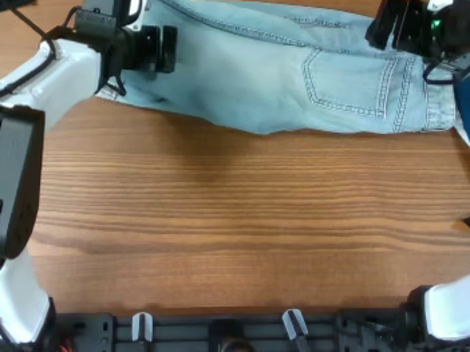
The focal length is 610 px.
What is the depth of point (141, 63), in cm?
85.6
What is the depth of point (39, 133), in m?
0.494
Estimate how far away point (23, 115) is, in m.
0.484
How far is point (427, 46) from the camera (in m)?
0.727
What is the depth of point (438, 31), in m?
0.696
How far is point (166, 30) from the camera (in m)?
0.868
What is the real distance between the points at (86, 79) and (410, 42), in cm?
38.8
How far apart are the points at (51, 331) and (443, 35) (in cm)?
55.9
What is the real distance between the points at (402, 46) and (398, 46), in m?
0.005
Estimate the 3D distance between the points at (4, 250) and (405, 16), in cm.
52.5
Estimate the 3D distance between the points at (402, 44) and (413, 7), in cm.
4.8
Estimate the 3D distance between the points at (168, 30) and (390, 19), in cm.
30.2
